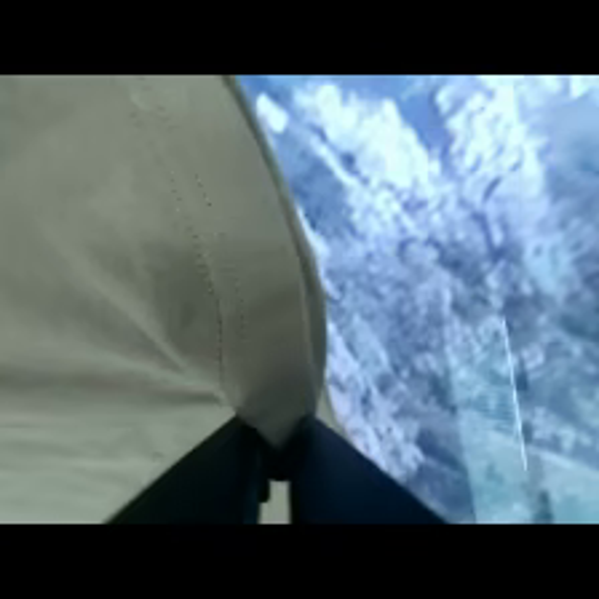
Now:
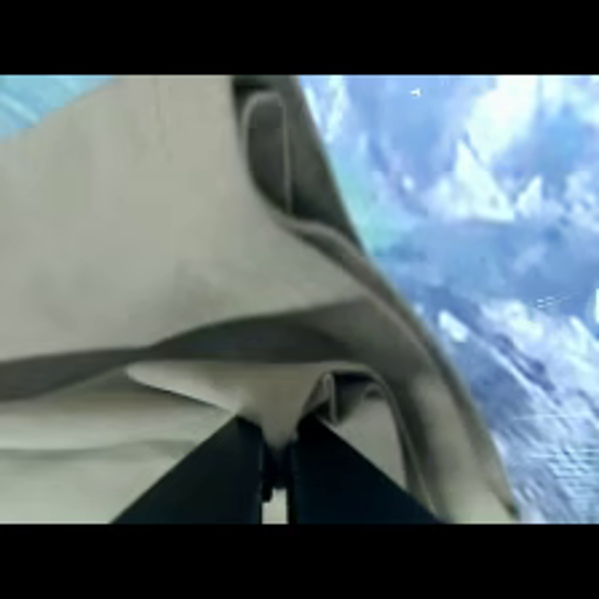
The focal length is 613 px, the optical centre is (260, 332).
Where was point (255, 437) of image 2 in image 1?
on the gripper
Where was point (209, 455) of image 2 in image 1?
on the gripper
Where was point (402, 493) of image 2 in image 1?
on the gripper
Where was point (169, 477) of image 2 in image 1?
on the gripper
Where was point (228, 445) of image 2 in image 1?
on the gripper
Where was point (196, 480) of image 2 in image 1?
on the gripper
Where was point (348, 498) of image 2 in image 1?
on the gripper
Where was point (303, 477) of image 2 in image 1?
on the gripper
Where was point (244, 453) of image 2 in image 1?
on the gripper
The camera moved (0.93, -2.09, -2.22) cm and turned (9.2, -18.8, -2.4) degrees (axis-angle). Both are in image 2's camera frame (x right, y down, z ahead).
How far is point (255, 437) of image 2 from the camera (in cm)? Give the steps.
In image 1: it moves with the camera, so can't triangulate
Depth ≈ 13.6 cm
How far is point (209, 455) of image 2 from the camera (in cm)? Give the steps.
In image 1: it moves with the camera, so can't triangulate
Depth ≈ 12.4 cm
